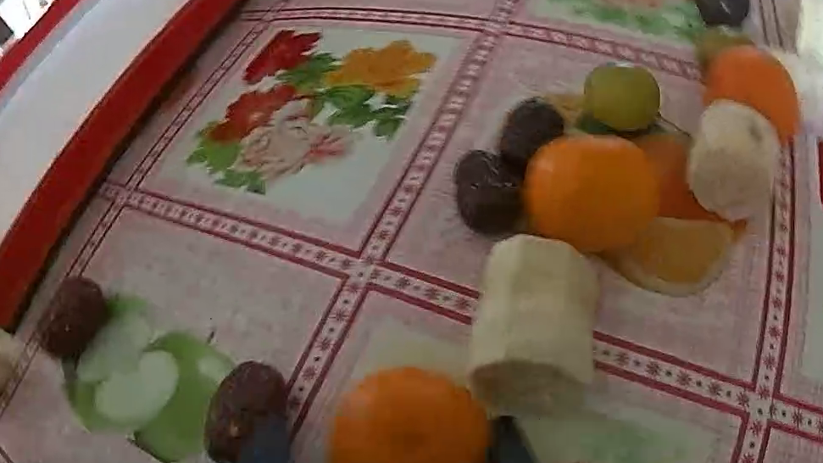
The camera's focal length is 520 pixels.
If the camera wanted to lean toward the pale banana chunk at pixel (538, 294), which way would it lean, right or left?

right

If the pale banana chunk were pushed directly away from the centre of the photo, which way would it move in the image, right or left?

right

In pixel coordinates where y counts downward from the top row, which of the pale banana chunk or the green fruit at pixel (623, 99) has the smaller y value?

the green fruit

